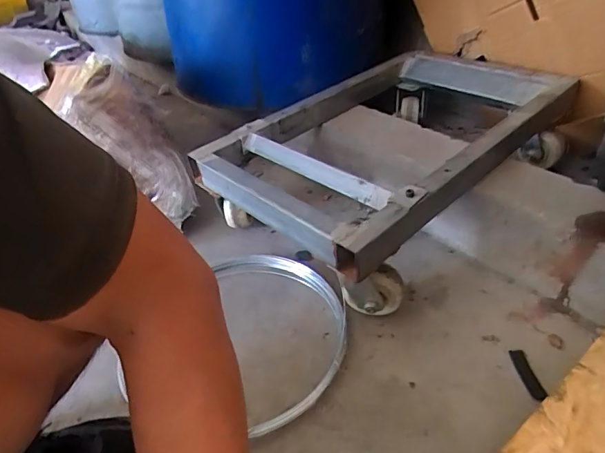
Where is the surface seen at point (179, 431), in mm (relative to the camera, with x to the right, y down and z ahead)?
(-75, 125, 267)

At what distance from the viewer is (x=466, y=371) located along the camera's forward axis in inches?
24.91

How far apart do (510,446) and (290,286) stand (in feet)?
1.49

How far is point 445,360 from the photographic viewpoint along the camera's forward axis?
0.65 m

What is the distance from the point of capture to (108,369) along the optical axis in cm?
71.2

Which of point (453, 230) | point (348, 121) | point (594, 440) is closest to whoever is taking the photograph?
point (594, 440)

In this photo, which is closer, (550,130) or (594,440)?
(594,440)

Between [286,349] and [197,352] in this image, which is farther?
[286,349]

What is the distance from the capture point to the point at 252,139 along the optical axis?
2.816ft

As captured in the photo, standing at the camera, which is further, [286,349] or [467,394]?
[286,349]

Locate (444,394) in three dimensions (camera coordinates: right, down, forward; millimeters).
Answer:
(200, 236, 615)

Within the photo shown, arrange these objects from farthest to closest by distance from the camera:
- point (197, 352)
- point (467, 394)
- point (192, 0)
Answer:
point (192, 0) → point (467, 394) → point (197, 352)

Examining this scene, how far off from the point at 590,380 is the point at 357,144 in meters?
0.60

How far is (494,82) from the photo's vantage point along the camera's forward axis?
3.347 feet

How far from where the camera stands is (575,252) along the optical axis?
2.190ft

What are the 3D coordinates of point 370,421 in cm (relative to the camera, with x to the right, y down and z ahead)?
(9.2, 26.4, 59.2)

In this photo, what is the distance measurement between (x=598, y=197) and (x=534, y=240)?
0.12 m

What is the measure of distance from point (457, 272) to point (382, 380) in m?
0.27

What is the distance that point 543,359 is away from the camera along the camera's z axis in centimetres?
65.9

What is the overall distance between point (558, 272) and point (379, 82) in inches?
23.91

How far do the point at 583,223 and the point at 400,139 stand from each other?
37.4 cm

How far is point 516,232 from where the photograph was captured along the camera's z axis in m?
0.73

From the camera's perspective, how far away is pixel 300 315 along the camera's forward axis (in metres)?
0.75
